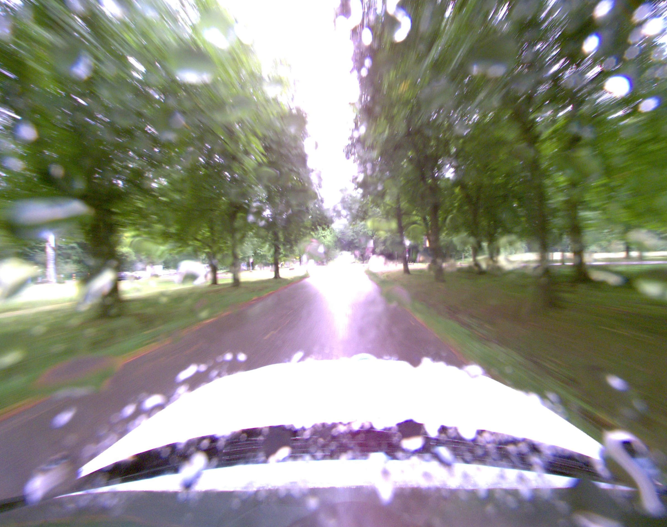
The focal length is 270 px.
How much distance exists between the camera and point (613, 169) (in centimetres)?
977

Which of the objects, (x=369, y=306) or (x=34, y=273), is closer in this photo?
(x=369, y=306)

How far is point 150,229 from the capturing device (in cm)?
1646

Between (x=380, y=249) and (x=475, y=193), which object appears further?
(x=380, y=249)

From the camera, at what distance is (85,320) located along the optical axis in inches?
344

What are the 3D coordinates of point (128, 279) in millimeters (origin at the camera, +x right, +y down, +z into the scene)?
(-35340, 2659, 48675)

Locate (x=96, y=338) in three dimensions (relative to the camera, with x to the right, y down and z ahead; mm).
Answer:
(-5492, 1710, 6614)

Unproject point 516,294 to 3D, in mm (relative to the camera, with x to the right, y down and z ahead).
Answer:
(6884, 1143, 9849)

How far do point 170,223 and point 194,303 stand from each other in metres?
7.02

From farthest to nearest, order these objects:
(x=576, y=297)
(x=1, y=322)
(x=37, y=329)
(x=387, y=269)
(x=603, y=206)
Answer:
(x=387, y=269) > (x=603, y=206) > (x=1, y=322) > (x=576, y=297) > (x=37, y=329)

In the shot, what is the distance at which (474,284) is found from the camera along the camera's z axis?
1352 cm

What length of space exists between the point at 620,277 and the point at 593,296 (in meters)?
3.46

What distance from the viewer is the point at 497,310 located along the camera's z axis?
8.00 m

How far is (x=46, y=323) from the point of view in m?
9.13

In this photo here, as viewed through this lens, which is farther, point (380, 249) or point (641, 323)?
point (380, 249)

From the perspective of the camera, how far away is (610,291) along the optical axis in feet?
30.0

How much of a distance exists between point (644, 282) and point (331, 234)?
67430 mm

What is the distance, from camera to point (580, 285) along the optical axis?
35.1ft

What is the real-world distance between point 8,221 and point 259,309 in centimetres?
1455

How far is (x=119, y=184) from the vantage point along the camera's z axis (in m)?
8.73

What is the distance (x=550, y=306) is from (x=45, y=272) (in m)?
94.5

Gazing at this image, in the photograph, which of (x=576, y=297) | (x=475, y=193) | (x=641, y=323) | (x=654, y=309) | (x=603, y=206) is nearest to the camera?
(x=641, y=323)

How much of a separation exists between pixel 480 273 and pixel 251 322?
1864cm
